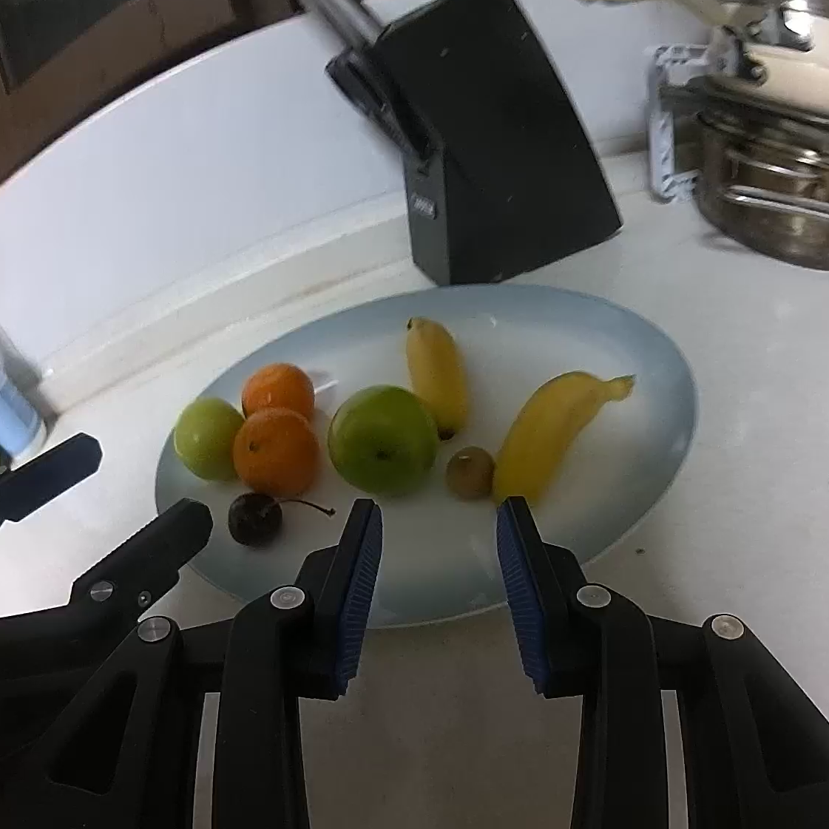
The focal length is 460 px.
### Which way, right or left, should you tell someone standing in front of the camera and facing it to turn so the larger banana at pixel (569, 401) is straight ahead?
Left

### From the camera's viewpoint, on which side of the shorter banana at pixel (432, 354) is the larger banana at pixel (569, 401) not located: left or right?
Left

